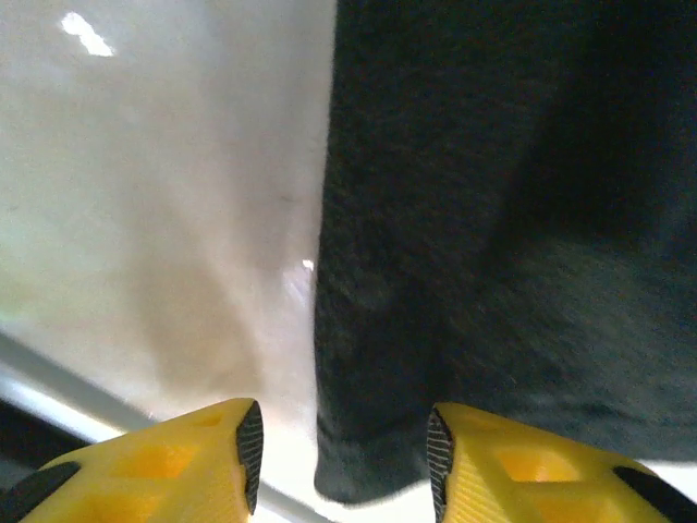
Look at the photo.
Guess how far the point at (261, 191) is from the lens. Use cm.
Around 7.3 cm
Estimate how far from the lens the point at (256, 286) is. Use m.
Around 0.084 m
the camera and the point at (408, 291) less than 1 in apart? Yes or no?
No
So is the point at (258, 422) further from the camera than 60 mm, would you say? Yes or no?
Yes
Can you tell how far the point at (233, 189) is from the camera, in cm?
Around 7.2 cm
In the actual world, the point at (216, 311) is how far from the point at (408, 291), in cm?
Around 3.9 cm
